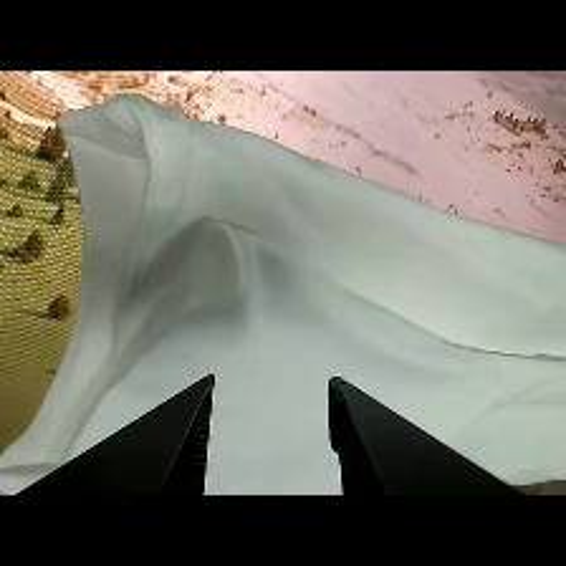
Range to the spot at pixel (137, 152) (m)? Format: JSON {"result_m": 0.239}
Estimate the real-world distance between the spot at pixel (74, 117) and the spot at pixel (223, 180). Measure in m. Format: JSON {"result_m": 0.064}
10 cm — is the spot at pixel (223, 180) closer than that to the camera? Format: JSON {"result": false}
